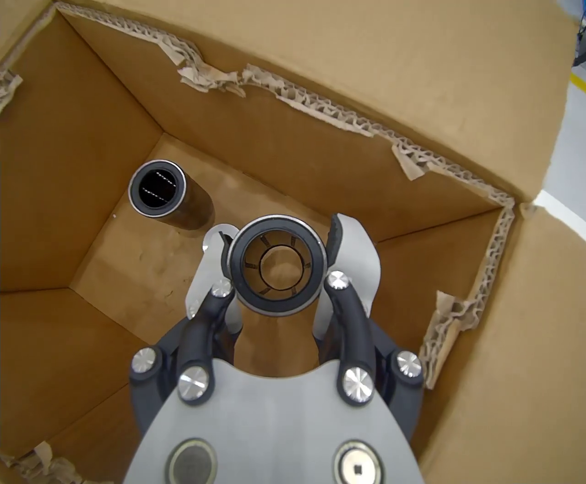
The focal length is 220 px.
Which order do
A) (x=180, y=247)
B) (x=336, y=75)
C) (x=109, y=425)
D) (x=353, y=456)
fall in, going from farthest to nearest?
(x=180, y=247), (x=109, y=425), (x=336, y=75), (x=353, y=456)

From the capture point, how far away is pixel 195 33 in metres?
0.10

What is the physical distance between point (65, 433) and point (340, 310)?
17.1 centimetres

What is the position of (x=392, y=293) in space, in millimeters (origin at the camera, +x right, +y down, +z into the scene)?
(77, 43, 153)

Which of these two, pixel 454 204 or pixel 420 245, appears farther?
pixel 420 245

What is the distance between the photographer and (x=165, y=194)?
8.03 inches

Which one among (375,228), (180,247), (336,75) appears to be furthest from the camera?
(180,247)

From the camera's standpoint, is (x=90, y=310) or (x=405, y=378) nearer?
(x=405, y=378)

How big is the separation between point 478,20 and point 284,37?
98 millimetres

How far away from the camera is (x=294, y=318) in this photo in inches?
9.08

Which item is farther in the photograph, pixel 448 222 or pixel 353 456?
pixel 448 222

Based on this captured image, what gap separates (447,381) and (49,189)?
30.3 cm

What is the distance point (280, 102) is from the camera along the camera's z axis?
0.361ft

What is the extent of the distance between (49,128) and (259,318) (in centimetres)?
24.4

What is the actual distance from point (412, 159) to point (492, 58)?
63mm

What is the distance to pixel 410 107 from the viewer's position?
0.303 ft

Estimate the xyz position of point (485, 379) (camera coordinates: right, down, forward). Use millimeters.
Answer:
(80, 58, 78)

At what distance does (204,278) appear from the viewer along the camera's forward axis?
9.6cm

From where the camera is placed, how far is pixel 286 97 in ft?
0.35

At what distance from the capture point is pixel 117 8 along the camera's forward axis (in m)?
0.11

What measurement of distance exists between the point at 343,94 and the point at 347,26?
0.04 metres

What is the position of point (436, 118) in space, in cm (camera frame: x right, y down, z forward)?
(6.7, -5.1, 9.1)

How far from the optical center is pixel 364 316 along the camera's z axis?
7.3 centimetres
